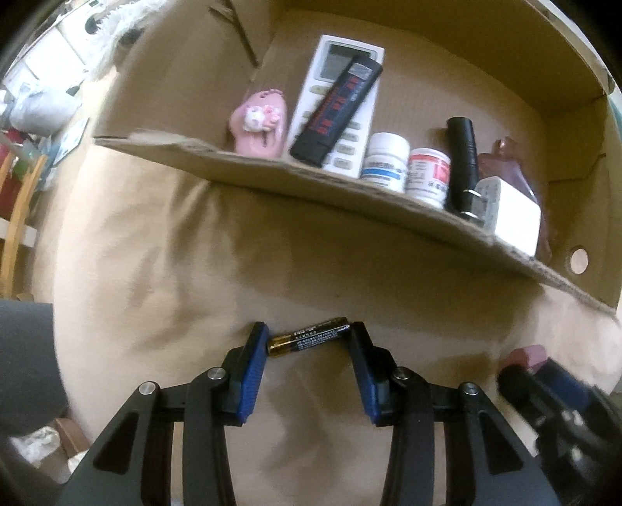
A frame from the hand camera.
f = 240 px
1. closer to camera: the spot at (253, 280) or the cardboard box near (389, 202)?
cardboard box near (389, 202)
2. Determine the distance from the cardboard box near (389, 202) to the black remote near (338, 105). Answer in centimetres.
8.7
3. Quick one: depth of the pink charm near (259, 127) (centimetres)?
11.8
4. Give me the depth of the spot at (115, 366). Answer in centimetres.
10.9
